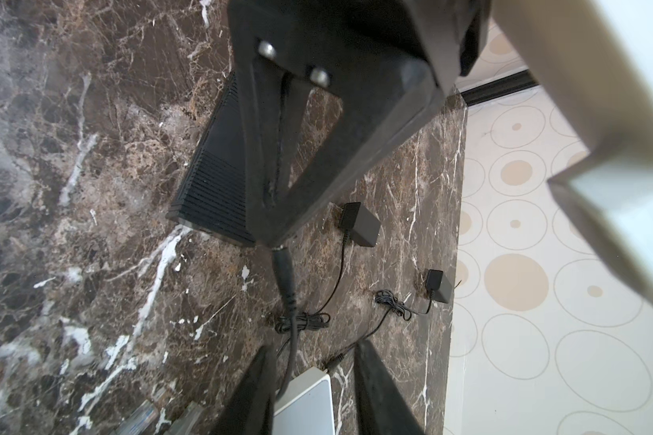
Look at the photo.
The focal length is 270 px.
Question: Which side of the fingers is the switch @ (215,182) on, and how far over? Use cm.
Answer: Around 7.4cm to the left.

Question: Which way in the onboard image, up or down, gets the tool pointing at the switch @ (215,182)?
Answer: Up, in the image.

Question: How far is the switch @ (215,182) from me, looking through this camera? Use cm.
Answer: 20.2cm.

